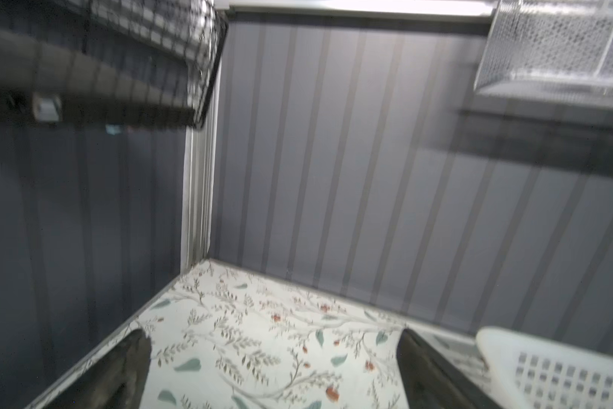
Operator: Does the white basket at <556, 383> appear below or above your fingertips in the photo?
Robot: below
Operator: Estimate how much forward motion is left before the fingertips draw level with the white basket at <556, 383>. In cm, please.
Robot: 9.8
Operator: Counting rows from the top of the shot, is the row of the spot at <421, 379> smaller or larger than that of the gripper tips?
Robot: larger
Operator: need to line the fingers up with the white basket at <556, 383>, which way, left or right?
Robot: right
